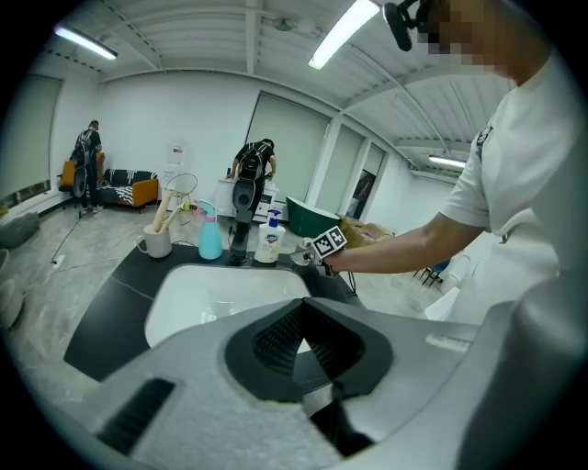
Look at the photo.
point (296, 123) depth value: 2.47 m.
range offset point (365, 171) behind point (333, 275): 2.93 m.
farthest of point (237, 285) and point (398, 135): Point (398, 135).
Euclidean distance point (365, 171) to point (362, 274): 2.85 m.
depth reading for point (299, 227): 2.71 m.
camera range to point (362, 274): 2.11 m.
